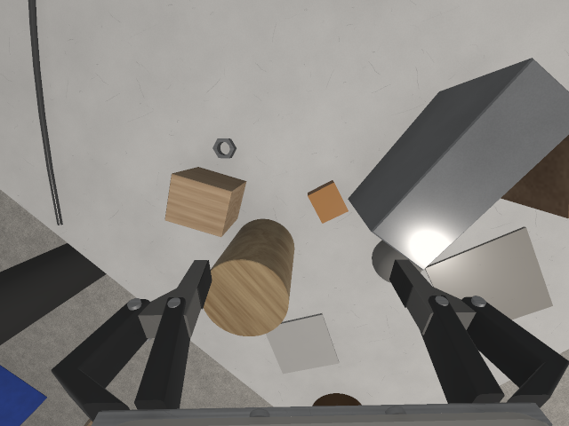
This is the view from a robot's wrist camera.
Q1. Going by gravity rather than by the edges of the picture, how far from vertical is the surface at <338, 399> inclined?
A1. 0°

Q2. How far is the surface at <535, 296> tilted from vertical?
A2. 90°

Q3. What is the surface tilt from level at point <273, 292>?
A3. 0°

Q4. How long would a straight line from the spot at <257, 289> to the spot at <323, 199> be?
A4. 9.3 cm

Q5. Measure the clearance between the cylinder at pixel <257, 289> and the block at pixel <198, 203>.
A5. 0.9 cm

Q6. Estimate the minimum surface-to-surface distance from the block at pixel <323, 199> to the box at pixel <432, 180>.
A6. 0.4 cm

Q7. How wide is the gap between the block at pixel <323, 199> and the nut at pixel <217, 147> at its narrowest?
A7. 7.3 cm

